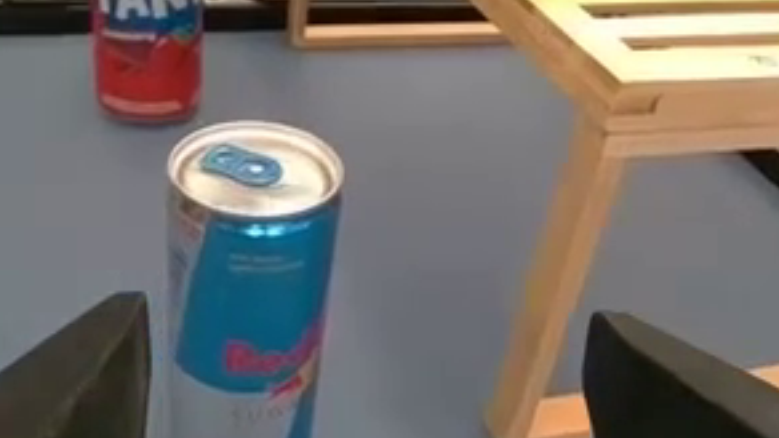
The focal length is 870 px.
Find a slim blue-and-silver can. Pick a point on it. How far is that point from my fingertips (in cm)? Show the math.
Where the fingertips would meet: pixel (384, 346), depth ≈ 10.9 cm
Slim blue-and-silver can: pixel (249, 316), depth ≈ 25.7 cm
Ahead = object depth - fingertip depth = 25.7 - 10.9 = 14.8 cm
Right of the fingertips ≈ -2.6 cm
Down from the fingertips ≈ 1.6 cm
Distance = √(ahead² + right² + down²) = √(14.8² + (-2.6)² + 1.6²) = 15.1 cm
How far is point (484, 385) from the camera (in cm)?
37.6
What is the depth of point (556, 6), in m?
0.29
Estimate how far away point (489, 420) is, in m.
0.35
